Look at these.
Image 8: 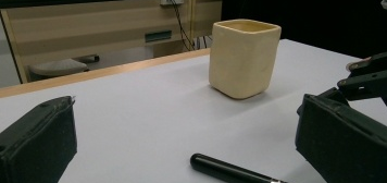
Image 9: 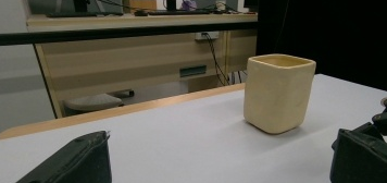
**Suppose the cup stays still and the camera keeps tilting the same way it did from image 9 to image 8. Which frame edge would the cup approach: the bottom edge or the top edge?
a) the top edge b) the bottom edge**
a) the top edge

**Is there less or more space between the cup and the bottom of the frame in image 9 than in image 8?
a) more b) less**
b) less

